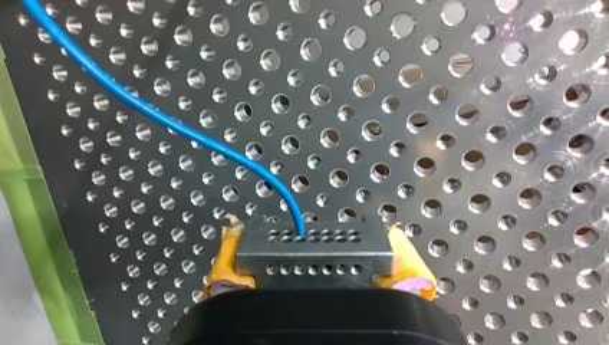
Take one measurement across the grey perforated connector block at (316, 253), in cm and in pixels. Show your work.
Actual size ≈ 4.0 cm
Edges: (237, 255), (392, 253)
Apparent size = √((392 − 237)² + (255 − 253)²) = 155 px
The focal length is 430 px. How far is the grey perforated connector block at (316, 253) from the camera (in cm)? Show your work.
Distance from the camera = focal length × actual size / apparent size = 430 × 4.0 / 155 = 11.1 cm
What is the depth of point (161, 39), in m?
0.210
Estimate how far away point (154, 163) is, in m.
0.237
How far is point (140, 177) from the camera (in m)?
0.241
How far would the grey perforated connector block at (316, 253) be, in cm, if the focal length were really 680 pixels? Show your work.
Distance from the camera = focal length × actual size / apparent size = 680 × 4.0 / 155 = 17.5 cm
